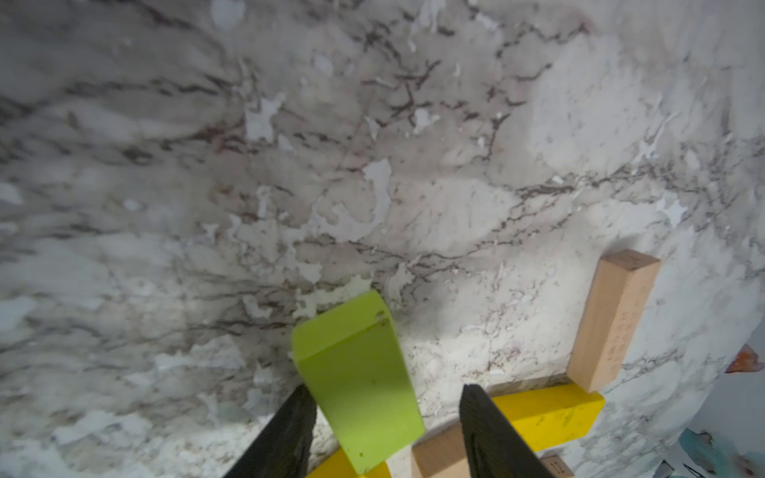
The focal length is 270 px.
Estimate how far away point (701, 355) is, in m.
0.249
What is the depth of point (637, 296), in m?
0.129
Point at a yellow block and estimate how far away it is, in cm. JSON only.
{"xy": [551, 415], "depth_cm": 14.4}
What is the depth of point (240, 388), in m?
0.090
